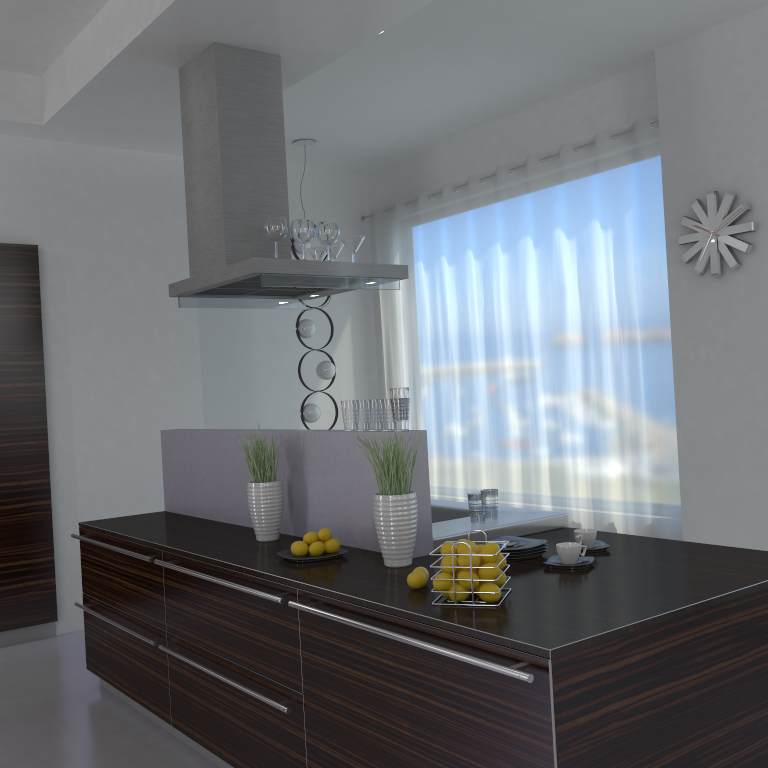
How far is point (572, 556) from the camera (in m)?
2.837
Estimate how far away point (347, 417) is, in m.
3.460
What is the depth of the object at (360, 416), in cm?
343.0
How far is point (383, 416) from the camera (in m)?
3.266
